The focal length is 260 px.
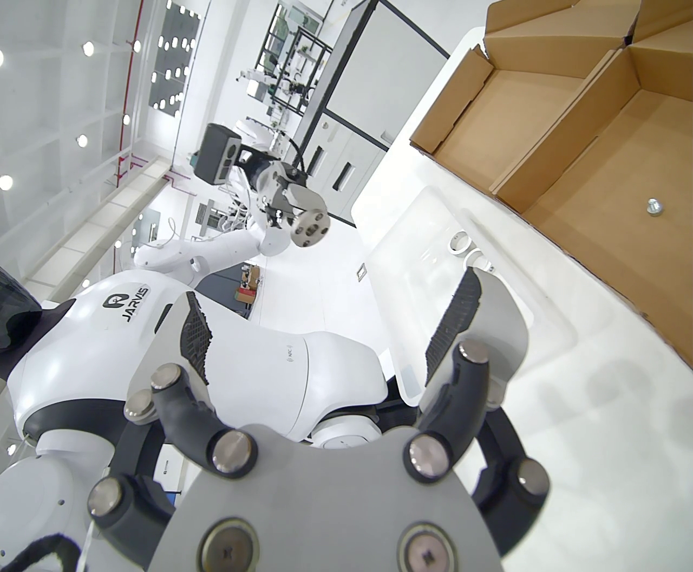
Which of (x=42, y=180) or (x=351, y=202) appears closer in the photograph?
(x=351, y=202)

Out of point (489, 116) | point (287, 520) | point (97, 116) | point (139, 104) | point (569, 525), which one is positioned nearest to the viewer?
point (287, 520)

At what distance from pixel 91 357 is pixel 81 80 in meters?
5.872

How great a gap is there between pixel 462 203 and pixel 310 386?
0.453m

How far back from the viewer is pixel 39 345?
35.0 cm

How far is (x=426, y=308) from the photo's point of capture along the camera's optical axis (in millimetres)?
484

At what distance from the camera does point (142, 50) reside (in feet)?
14.593

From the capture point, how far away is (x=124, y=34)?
4.068 meters

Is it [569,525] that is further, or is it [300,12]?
[300,12]

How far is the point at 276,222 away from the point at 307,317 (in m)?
2.786

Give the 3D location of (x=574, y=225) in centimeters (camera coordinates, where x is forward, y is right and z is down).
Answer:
(29.9, 30.3, -6.4)

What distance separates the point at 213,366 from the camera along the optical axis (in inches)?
17.30

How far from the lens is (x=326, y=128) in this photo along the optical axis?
93.9 cm

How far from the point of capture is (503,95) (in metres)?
0.462

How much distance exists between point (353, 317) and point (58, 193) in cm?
539.6

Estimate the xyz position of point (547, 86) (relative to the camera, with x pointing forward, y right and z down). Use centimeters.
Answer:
(38.4, 35.6, -31.3)

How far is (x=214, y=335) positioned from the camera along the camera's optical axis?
0.469 m
